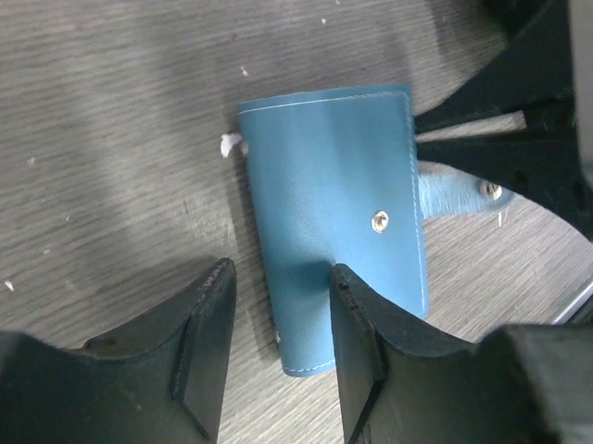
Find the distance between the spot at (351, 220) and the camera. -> The depth is 15 cm.
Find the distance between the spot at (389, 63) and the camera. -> The depth is 19 cm.
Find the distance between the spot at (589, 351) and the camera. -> The depth is 3 cm.
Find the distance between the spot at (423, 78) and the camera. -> The depth is 20 cm.
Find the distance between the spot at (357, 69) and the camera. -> The depth is 18 cm.
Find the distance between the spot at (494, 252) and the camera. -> The depth is 25 cm.
